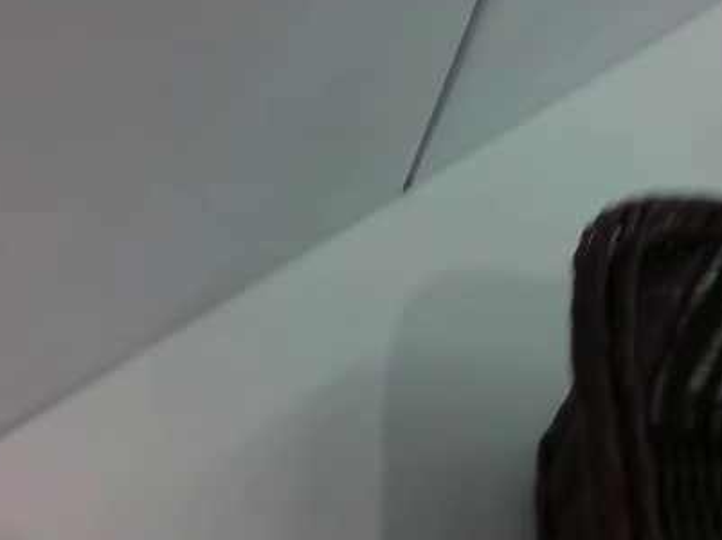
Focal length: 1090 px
What's the distance from my viewpoint to the point at (267, 227)?
A: 8.3 centimeters
B: 17.3 centimeters
C: 36.2 centimeters
D: 4.0 centimeters
Answer: C: 36.2 centimeters
Depth to the point at (326, 26), please.
A: 59.3 centimeters
B: 29.4 centimeters
Answer: B: 29.4 centimeters
is the point at (580, 132) more distant from the lens than the point at (315, 152)
A: No
B: Yes
Answer: B: Yes
Length of the straight line joining the point at (116, 330) and the point at (287, 305)?
A: 1.2 centimeters
B: 3.8 centimeters
C: 6.7 centimeters
D: 2.1 centimeters
Answer: C: 6.7 centimeters
